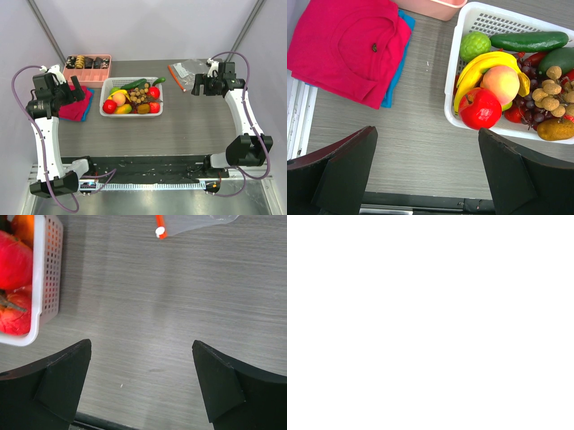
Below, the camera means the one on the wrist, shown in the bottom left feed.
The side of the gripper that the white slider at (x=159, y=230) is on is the right.
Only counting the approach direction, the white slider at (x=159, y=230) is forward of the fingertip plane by 224 millimeters.
